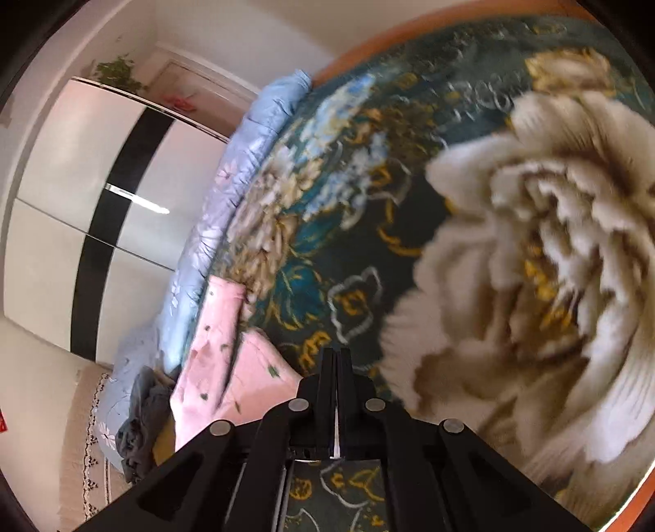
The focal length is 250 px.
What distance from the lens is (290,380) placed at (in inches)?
7.35

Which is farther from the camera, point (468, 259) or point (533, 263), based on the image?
point (468, 259)

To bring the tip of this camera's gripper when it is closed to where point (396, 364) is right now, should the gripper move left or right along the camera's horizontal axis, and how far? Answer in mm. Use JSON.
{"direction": "right", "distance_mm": 36}

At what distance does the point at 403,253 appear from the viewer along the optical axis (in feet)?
0.53

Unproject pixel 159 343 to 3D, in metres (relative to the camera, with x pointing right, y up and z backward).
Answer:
(-0.706, -0.226, -0.832)

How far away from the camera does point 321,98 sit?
454mm

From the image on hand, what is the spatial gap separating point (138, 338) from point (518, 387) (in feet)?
5.41

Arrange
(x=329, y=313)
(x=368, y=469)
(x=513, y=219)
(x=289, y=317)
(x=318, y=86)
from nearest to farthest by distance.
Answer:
(x=513, y=219), (x=368, y=469), (x=329, y=313), (x=289, y=317), (x=318, y=86)

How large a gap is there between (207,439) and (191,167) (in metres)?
1.92

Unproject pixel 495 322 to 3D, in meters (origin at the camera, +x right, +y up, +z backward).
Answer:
(0.080, -0.017, -0.104)

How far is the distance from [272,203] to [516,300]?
0.40 meters

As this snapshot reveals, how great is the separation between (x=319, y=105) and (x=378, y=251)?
454 mm

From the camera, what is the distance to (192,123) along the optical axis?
1324 mm

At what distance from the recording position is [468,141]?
13.9 cm

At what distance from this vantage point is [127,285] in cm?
143.0

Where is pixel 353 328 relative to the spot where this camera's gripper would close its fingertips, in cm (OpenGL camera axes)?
(1.4, 0.8, -4.5)

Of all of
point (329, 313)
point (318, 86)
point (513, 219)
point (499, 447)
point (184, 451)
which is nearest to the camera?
point (184, 451)

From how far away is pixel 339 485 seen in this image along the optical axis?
0.14 metres

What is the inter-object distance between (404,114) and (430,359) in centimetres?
23.1

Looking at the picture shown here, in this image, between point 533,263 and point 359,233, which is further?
point 359,233

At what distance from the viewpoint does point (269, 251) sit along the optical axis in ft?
1.11

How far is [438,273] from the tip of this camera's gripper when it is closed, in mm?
76

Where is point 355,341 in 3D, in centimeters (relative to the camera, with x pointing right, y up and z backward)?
(1.6, -3.6, -16.9)

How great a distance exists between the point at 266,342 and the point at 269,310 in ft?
0.20

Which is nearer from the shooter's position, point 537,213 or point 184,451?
point 184,451

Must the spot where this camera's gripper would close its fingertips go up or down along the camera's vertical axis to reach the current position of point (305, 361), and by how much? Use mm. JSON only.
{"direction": "down", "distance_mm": 24}

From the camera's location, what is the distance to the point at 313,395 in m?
0.09
